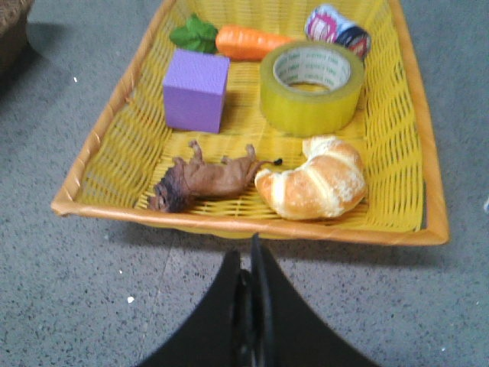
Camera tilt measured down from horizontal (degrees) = 52
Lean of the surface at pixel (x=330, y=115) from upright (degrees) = 0
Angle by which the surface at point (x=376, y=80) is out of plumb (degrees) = 23
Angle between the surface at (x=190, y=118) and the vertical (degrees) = 1
